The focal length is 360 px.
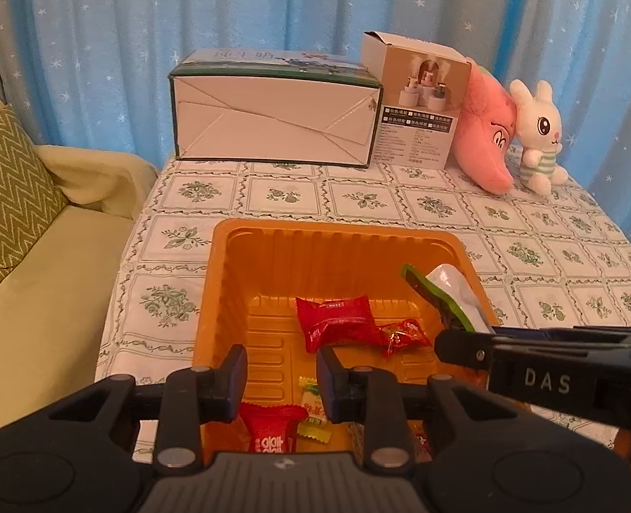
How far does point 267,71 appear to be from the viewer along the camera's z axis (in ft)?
1.38

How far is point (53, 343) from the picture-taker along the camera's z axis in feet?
1.95

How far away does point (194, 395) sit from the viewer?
0.264 feet

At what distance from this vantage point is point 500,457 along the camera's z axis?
0.06m

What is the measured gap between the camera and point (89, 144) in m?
0.95

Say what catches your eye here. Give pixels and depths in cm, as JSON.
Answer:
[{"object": "tablecloth", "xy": [537, 229], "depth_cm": 46.8}, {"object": "small red candy", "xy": [403, 337], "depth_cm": 29.2}, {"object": "orange tray", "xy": [215, 298], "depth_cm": 23.3}]

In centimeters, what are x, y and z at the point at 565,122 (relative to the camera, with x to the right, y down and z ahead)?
(64.6, -34.0, 72.0)

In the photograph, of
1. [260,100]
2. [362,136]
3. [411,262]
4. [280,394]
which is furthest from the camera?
[362,136]

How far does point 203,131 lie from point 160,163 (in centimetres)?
59.9

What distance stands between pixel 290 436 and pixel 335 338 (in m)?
0.09

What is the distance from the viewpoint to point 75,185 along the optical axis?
0.86m

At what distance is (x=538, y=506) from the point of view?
0.04m

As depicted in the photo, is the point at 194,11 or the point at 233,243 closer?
the point at 233,243

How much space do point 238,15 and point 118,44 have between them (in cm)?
35.4

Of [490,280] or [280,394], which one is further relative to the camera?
[490,280]

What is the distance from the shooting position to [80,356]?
60.3 cm

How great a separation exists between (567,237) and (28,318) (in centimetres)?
104.9

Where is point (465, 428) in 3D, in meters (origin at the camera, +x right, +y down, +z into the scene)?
(0.033, 0.036, 0.067)
